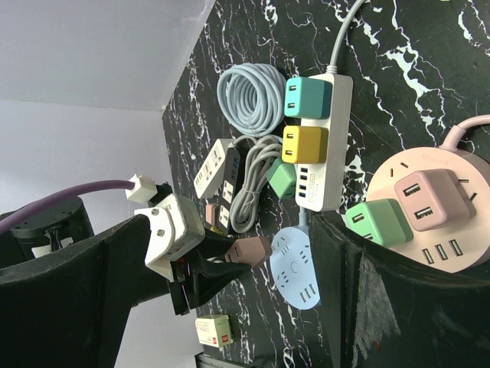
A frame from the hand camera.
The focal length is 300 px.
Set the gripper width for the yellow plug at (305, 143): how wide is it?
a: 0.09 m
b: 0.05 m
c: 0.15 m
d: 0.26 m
b
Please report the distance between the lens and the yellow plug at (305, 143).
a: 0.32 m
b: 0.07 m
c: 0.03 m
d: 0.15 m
a
